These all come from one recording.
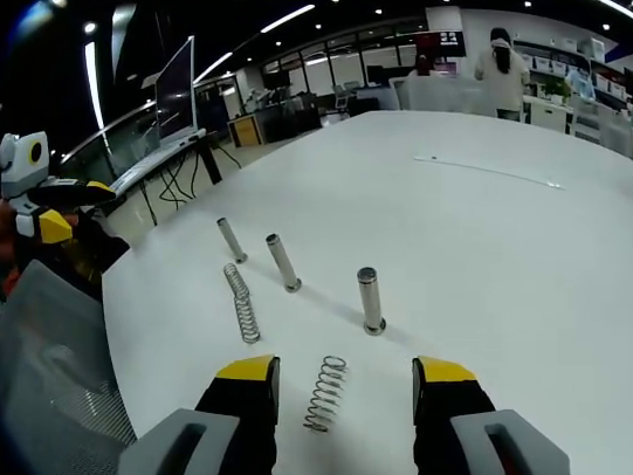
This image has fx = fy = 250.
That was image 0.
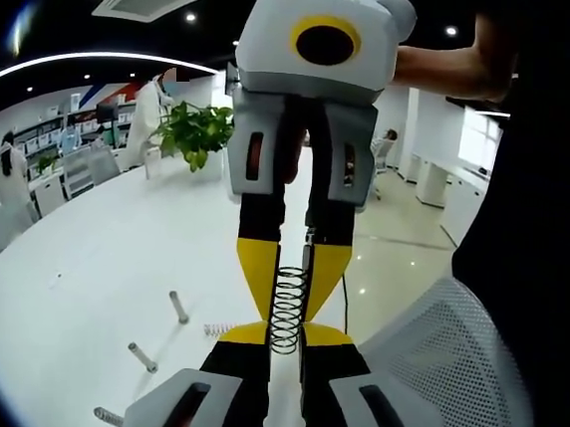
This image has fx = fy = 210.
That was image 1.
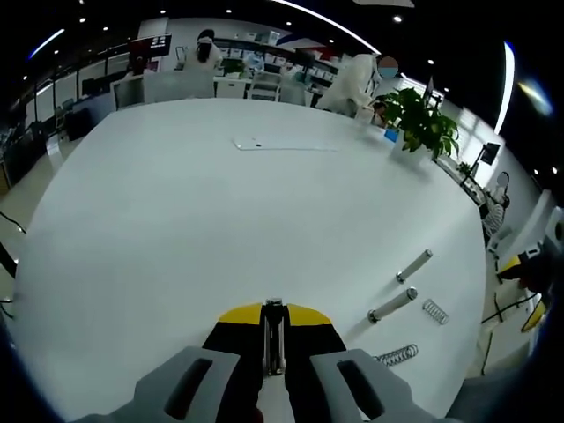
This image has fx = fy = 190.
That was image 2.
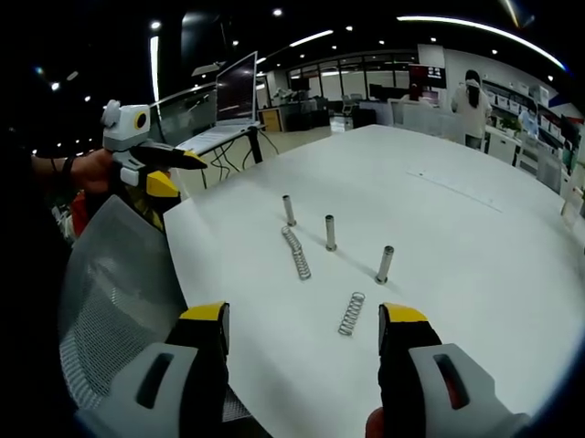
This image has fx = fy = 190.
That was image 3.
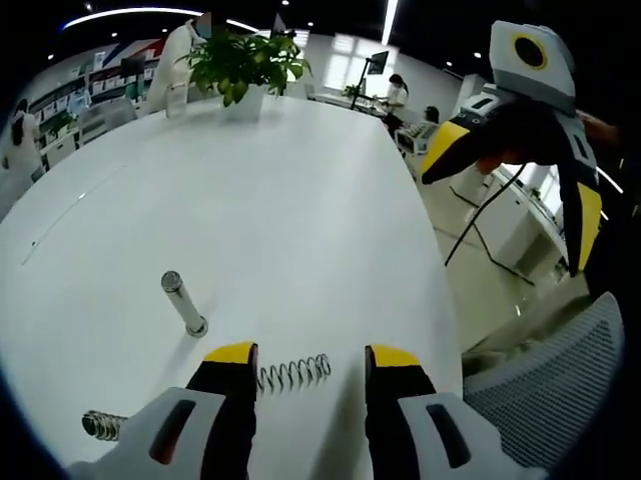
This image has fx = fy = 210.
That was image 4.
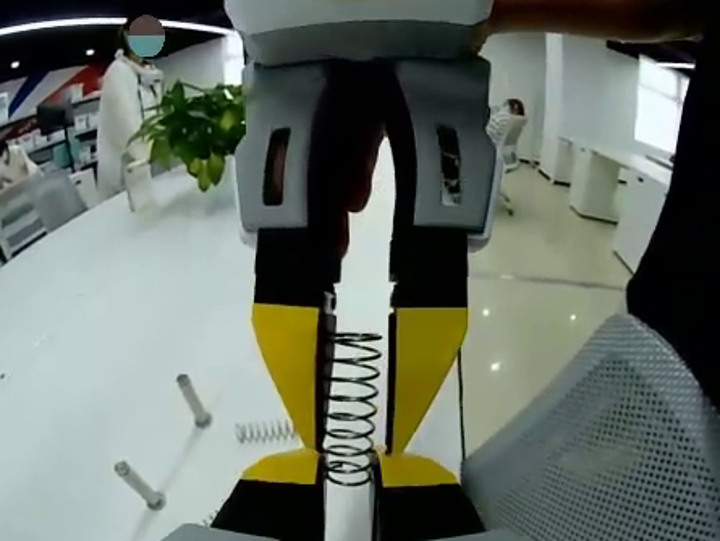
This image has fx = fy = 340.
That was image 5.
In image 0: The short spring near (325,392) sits 0.142 meters from the camera.
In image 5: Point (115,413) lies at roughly 0.259 meters from the camera.
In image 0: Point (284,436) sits 0.121 meters from the camera.
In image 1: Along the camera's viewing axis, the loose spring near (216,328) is 0.247 meters out.
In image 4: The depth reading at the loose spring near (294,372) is 0.122 meters.
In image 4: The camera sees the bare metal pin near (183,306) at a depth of 0.100 meters.
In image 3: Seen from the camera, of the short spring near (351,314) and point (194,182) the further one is point (194,182).
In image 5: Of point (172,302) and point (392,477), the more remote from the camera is point (172,302).
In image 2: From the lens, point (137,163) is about 0.249 meters away.
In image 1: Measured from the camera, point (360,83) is 0.085 meters away.
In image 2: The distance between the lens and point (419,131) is 0.494 meters.
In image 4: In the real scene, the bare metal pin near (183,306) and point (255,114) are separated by 0.673 meters, point to point.
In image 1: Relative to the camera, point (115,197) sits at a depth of 0.646 meters.
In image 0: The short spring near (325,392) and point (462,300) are 0.128 meters apart.
